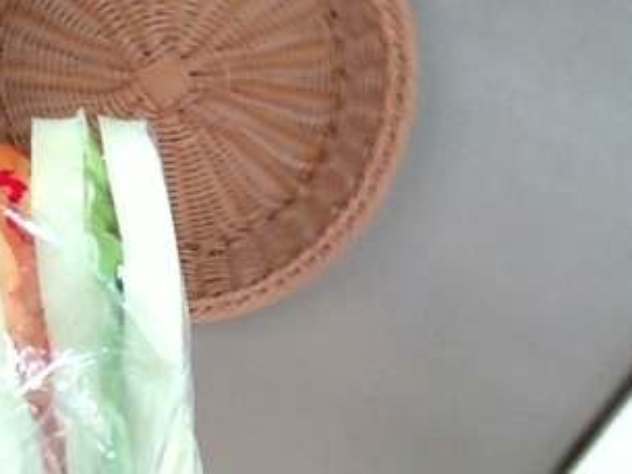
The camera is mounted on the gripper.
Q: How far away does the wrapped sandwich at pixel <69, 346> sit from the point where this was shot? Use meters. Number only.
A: 0.130
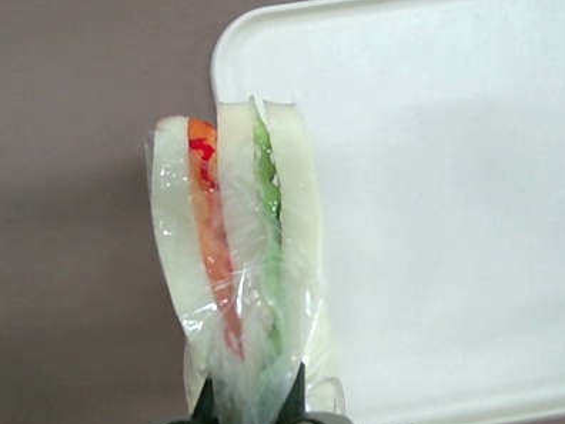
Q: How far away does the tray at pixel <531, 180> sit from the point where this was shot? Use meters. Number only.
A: 0.318
